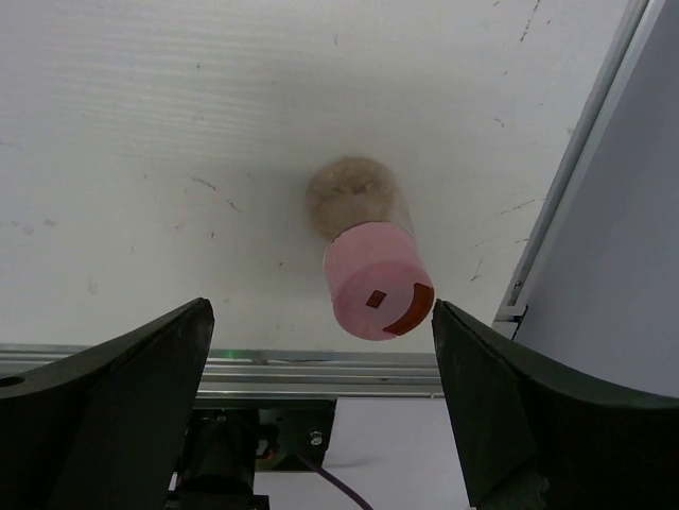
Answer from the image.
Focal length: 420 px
[request] What is the depth value of the small jar in metres? No need to be exact.
[reply] Close to 0.18 metres.
[request] The small jar — how wide is it in reality in metres? No need to be exact.
[reply] About 0.05 metres.
